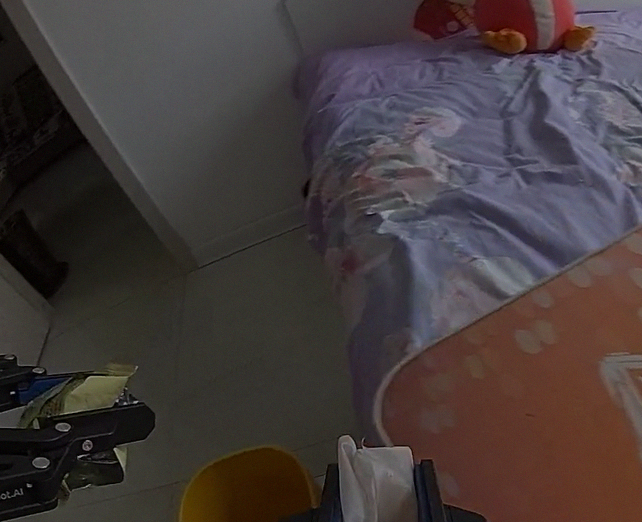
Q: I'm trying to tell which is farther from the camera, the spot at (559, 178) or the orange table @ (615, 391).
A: spot at (559, 178)
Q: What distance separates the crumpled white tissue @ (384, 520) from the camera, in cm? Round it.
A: 10
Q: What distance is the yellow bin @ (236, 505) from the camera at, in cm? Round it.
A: 64
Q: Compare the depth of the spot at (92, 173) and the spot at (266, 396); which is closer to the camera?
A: spot at (266, 396)
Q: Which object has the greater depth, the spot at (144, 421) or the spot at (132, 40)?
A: spot at (132, 40)
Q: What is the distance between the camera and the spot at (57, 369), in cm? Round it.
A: 156
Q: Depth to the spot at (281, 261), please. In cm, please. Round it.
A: 146
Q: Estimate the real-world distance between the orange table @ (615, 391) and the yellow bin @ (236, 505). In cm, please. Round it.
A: 64
